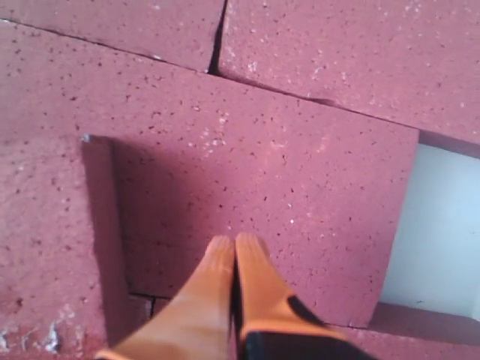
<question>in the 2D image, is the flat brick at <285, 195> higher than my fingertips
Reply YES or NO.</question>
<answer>YES</answer>
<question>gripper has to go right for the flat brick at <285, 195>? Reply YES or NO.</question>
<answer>YES</answer>
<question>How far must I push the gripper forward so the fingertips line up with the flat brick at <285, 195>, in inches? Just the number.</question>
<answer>3.2</answer>
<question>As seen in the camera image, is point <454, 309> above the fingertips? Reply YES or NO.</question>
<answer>NO</answer>
